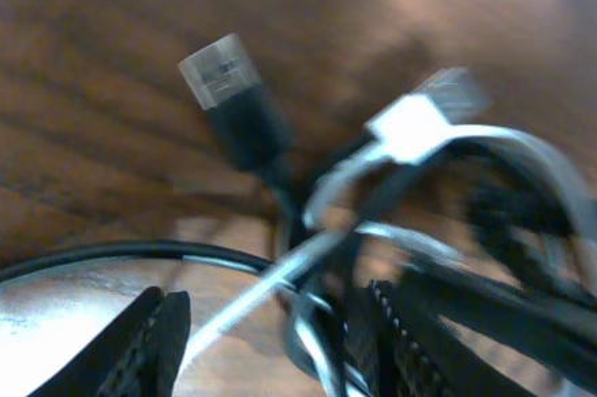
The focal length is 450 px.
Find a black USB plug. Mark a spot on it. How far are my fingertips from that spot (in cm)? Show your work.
Where the fingertips would meet: pixel (260, 308), depth ≈ 9.5 cm
Black USB plug: pixel (220, 74), depth ≈ 10.8 cm
Ahead = object depth - fingertip depth = 10.8 - 9.5 = 1.3 cm
Right of the fingertips ≈ -1.0 cm
Down from the fingertips ≈ -5.3 cm
Distance = √(ahead² + right² + down²) = √(1.3² + (-1.0)² + (-5.3)²) = 5.5 cm
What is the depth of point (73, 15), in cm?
9.3
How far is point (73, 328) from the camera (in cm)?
10.4
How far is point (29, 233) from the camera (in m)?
0.097
